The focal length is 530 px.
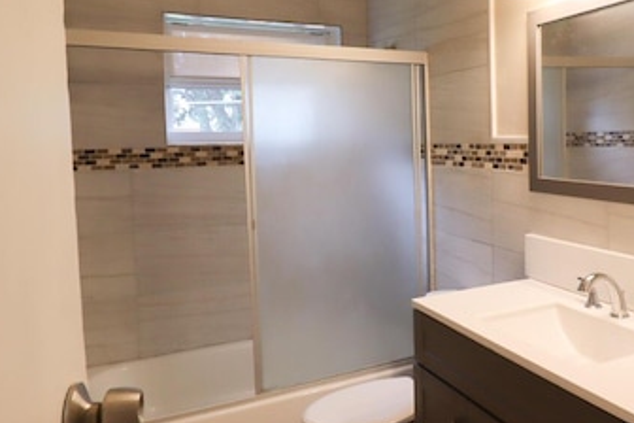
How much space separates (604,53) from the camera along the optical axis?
4.79 feet

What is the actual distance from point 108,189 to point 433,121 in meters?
1.56

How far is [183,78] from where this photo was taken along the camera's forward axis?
2796mm

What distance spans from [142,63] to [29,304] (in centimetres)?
234

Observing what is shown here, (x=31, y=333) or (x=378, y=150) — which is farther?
(x=378, y=150)

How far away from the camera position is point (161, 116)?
2.81 metres

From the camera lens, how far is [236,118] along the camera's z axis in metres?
2.85

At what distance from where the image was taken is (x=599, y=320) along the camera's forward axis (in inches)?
55.4

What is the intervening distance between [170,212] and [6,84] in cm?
236

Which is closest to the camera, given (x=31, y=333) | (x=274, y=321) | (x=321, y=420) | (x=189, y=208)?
(x=31, y=333)

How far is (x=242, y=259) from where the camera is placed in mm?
2758

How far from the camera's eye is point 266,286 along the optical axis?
7.80ft

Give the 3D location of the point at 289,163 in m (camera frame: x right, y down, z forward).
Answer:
(-0.10, -0.21, 2.35)

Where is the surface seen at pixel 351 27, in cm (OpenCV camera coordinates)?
(21, -107, 306)

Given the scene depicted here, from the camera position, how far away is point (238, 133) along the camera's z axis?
284 centimetres

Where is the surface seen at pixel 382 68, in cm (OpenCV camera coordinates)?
(31, -66, 242)

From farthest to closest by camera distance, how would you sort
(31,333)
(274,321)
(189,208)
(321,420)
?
(189,208) → (274,321) → (321,420) → (31,333)

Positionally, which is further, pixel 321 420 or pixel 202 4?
pixel 202 4

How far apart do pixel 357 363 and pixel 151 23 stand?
1919 millimetres

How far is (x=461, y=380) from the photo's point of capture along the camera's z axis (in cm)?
142

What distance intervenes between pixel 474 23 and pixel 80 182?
6.32 ft

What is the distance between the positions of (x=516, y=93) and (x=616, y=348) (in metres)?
0.97

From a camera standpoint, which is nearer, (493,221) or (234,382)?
(493,221)
